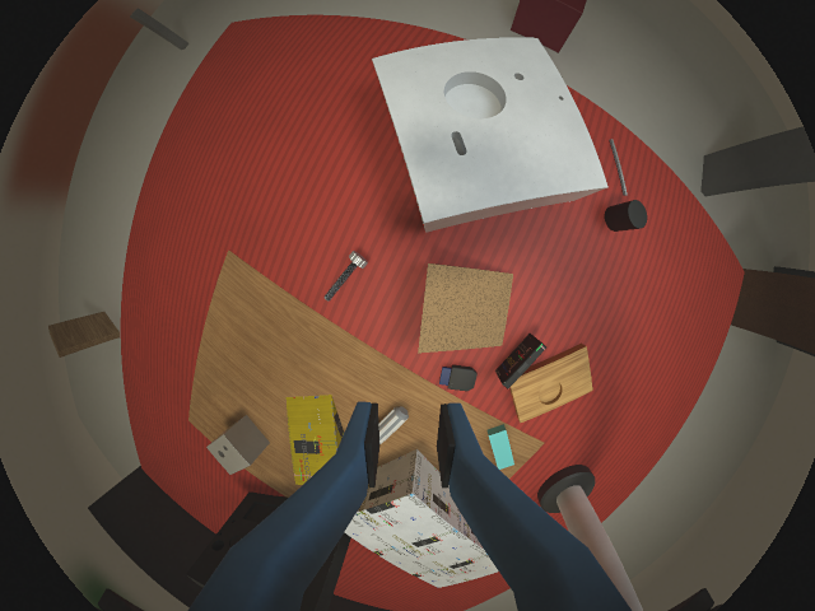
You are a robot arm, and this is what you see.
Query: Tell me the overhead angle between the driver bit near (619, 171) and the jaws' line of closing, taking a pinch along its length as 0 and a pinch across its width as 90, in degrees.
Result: 80
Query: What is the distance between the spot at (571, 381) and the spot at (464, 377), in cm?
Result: 12.4
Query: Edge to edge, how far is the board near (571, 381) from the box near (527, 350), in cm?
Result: 0.6
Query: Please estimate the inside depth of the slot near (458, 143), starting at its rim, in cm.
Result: 1.2
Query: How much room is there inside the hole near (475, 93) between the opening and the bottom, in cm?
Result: 2.0
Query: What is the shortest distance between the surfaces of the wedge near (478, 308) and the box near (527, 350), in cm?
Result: 1.4
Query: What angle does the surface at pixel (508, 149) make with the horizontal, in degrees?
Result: 0
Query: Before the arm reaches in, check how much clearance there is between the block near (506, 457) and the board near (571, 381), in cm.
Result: 1.7
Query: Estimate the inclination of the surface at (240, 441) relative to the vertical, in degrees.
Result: 1
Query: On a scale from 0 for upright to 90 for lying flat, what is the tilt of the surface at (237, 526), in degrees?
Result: 1
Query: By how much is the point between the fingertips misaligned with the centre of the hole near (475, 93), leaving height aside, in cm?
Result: 20.2
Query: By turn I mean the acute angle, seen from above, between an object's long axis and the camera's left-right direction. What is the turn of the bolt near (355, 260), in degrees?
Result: 48
